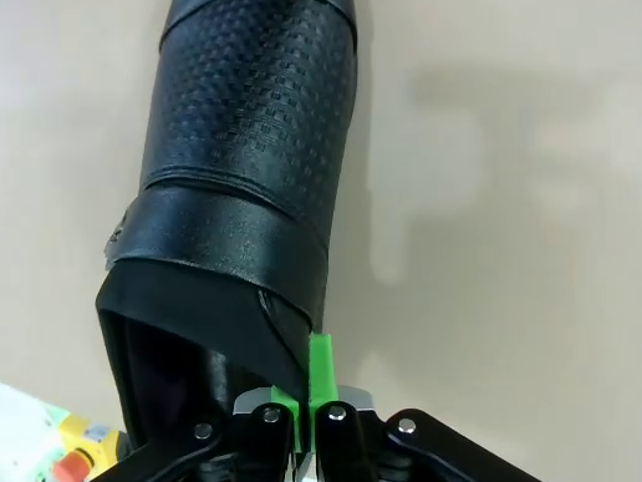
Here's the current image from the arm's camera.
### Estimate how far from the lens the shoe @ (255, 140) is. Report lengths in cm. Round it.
I'd estimate 13 centimetres.

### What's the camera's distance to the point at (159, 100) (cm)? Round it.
Depth: 15 centimetres.

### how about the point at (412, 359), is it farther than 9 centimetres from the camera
Yes.

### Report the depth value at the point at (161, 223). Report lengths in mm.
The camera is 121 millimetres from the point at (161, 223).

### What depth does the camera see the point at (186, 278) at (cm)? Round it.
About 12 centimetres.

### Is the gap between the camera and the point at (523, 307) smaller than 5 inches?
No.

